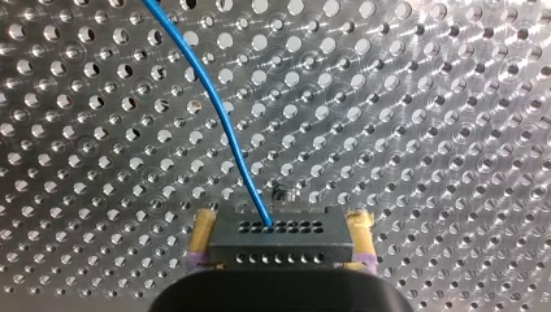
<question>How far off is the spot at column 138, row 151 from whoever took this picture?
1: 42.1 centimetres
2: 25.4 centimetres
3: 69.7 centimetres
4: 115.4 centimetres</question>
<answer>2: 25.4 centimetres</answer>
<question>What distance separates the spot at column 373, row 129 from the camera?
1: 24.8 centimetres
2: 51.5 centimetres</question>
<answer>1: 24.8 centimetres</answer>
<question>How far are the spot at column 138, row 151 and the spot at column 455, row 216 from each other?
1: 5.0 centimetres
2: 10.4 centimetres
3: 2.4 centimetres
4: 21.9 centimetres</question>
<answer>4: 21.9 centimetres</answer>
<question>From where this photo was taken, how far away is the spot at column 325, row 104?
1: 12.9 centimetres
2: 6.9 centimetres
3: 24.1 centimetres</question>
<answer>3: 24.1 centimetres</answer>
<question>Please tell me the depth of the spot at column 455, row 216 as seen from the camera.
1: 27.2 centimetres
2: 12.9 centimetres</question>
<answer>1: 27.2 centimetres</answer>
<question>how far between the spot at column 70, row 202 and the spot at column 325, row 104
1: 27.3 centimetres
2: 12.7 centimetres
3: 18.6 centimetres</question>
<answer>3: 18.6 centimetres</answer>
